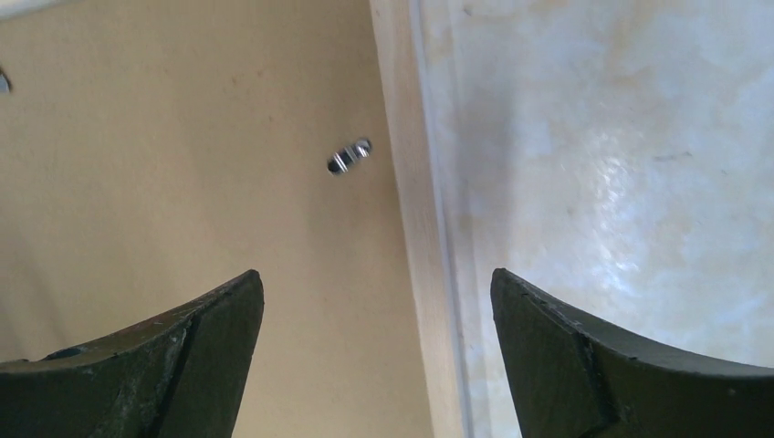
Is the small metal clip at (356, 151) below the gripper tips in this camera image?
No.
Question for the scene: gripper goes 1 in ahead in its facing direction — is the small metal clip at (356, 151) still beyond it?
Yes.
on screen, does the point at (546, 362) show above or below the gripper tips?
Below.
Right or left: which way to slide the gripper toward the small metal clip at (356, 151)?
Left.
